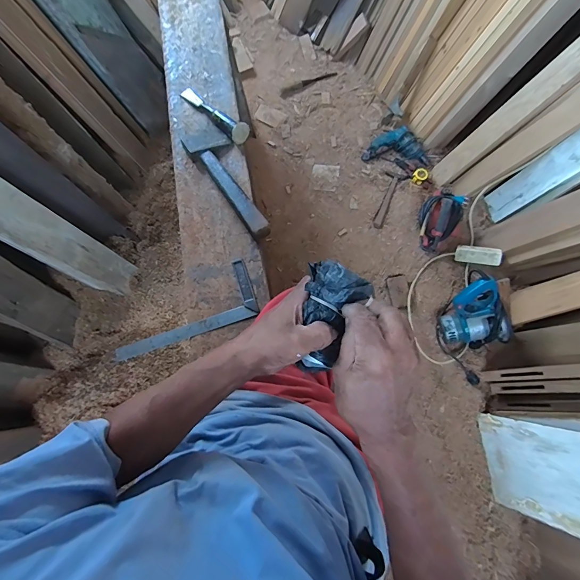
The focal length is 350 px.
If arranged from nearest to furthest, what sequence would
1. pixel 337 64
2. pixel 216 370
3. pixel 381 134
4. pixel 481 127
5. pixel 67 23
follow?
pixel 216 370 → pixel 67 23 → pixel 481 127 → pixel 381 134 → pixel 337 64

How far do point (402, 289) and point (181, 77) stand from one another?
101.9cm

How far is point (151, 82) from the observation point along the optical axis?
54.78 inches

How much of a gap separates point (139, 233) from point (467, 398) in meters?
1.334

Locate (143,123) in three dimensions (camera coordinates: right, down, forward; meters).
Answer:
(-0.608, -0.692, 1.441)

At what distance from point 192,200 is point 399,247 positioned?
2.983 feet

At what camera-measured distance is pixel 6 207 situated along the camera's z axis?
85.6cm

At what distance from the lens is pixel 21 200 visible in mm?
906

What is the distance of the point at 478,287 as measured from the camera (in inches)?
44.89

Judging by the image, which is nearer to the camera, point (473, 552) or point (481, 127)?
point (473, 552)

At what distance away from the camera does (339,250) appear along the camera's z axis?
1.456 metres

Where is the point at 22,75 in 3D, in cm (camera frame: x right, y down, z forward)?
(-74.3, -59.4, 96.1)

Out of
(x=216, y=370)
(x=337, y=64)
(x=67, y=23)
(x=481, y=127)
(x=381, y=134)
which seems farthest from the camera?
(x=337, y=64)

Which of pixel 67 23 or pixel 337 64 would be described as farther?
pixel 337 64

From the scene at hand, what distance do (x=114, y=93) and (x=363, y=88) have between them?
113.9 cm

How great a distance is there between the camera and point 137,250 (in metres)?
1.240

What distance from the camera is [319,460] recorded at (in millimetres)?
463

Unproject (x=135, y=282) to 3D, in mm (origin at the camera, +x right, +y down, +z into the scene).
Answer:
(-524, -26, 1178)

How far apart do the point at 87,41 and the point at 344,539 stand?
1577 millimetres

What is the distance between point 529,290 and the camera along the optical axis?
4.234 ft

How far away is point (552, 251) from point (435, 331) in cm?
49.1

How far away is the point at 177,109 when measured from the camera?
0.923 metres
